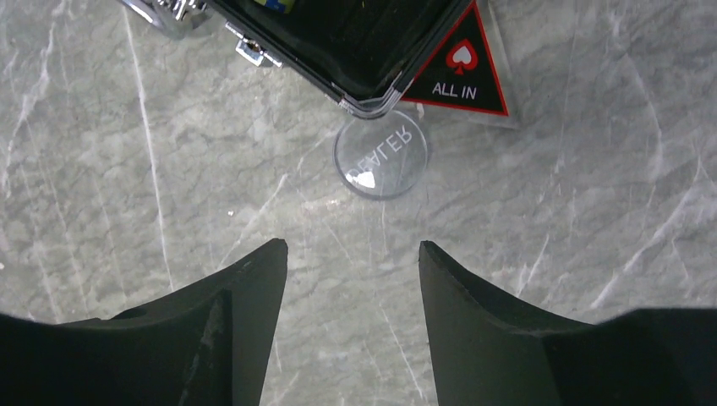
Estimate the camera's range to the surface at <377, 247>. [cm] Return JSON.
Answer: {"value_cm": 22.2}
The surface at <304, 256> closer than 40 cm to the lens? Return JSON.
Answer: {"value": true}
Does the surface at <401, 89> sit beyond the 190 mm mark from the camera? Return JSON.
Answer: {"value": false}
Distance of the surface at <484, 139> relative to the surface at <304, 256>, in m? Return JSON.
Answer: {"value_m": 0.128}
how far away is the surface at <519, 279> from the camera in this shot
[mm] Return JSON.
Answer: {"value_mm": 217}
